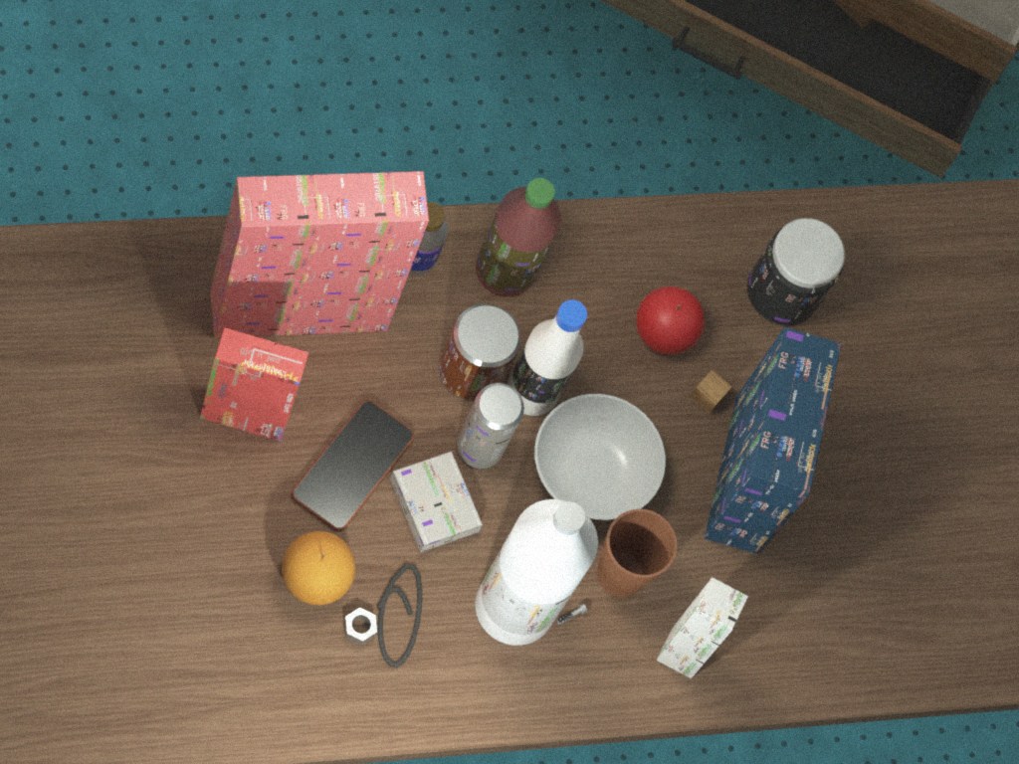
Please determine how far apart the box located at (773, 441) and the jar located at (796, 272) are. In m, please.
0.26 m
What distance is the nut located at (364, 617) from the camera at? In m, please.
3.40 m
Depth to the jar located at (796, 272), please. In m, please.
3.51 m
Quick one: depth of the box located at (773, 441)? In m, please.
3.34 m
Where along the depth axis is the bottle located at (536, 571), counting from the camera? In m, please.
3.21 m
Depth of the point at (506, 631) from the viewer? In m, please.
3.40 m
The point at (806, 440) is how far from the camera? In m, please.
3.34 m
